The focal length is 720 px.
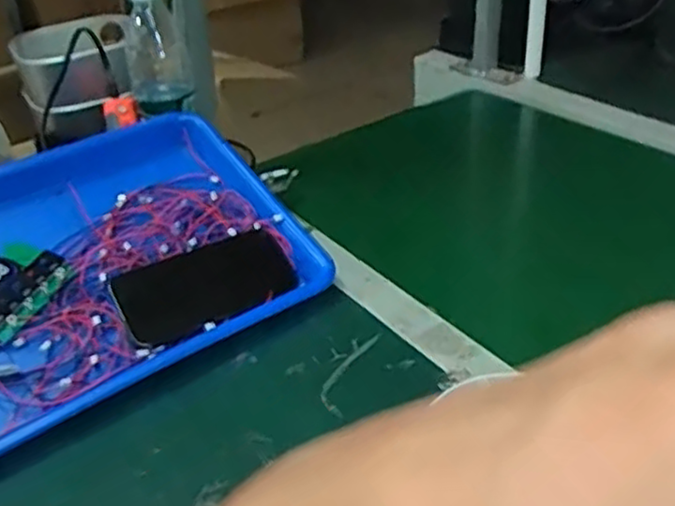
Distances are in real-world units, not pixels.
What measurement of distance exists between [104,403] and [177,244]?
164 millimetres

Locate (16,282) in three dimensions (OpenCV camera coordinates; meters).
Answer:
(-0.254, 0.023, 0.557)

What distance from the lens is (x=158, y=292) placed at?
0.540 m

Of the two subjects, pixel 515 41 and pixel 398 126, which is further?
pixel 515 41

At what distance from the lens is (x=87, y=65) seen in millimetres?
722

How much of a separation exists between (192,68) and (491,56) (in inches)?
18.02

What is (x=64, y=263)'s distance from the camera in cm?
57.6

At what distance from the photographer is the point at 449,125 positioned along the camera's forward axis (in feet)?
3.189

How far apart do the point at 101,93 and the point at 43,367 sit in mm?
360

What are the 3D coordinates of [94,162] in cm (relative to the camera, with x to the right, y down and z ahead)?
(-22.4, -8.3, 65.0)

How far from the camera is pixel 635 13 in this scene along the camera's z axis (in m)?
1.081

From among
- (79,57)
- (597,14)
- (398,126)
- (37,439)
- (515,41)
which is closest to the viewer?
(37,439)

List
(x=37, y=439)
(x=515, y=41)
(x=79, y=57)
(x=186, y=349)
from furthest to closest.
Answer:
(x=515, y=41)
(x=79, y=57)
(x=186, y=349)
(x=37, y=439)

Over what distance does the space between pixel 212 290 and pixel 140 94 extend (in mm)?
271

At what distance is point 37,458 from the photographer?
1.529 feet

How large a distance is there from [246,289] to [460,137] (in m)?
0.519

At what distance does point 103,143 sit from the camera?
65.3cm

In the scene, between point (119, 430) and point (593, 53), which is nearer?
point (119, 430)

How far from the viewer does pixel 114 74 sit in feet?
2.434

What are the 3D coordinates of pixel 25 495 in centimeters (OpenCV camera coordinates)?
(-20.0, 15.5, 45.5)

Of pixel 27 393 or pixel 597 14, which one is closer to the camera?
pixel 27 393

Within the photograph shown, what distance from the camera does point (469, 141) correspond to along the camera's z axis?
1001 millimetres

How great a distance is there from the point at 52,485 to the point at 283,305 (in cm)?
21.0
